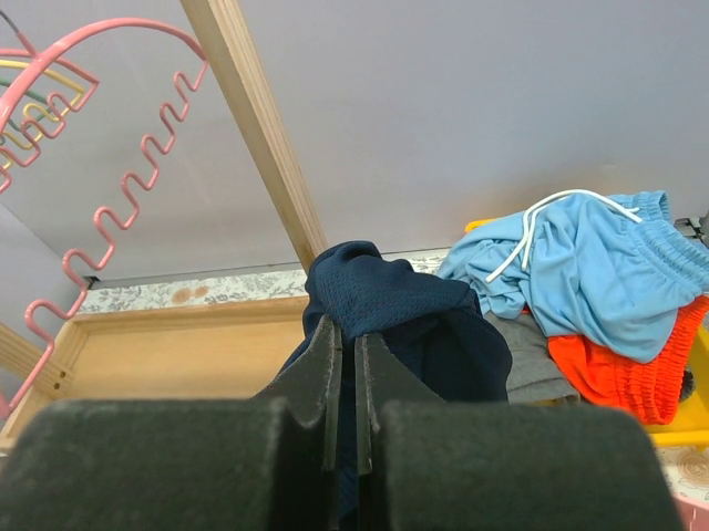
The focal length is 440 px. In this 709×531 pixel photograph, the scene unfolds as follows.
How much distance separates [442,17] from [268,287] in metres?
0.512

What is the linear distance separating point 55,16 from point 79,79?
0.073m

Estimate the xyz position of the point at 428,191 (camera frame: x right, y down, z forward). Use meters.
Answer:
(0.119, -0.127, 0.706)

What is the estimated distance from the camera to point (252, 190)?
0.729 m

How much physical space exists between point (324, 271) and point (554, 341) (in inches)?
18.93

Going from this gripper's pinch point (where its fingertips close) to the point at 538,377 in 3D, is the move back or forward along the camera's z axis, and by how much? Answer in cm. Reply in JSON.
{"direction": "forward", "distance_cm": 35.3}

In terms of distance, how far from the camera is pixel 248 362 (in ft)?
2.272

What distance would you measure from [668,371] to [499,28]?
1.458ft

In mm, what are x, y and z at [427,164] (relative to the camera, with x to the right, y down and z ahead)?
(111, -163, 668)

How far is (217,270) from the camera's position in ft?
2.851

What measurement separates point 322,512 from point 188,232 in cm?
81.5

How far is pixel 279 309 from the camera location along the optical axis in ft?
2.348

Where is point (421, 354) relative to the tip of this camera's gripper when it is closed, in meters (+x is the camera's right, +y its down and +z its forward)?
(0.025, 0.010, 0.004)

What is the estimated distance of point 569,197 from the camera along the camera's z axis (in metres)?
0.614

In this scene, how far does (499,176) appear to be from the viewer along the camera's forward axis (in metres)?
0.676

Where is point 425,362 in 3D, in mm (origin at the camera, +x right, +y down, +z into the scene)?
(26, 33, 157)

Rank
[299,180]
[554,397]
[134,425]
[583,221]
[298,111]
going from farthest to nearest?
1. [298,111]
2. [583,221]
3. [554,397]
4. [299,180]
5. [134,425]

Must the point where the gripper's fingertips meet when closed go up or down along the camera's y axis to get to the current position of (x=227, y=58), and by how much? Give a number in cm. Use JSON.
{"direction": "up", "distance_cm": 15.1}

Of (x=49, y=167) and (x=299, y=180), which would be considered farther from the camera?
(x=49, y=167)

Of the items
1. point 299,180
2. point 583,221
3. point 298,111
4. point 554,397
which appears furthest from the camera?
point 298,111

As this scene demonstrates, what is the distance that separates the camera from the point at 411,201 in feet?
2.376

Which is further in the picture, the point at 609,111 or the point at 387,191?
the point at 387,191

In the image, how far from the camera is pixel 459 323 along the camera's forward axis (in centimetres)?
15.3

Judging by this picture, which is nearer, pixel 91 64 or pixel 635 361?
pixel 635 361

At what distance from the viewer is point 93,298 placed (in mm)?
888

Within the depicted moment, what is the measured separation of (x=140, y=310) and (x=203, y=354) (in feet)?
0.493

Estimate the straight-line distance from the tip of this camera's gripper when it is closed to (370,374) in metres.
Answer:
0.057
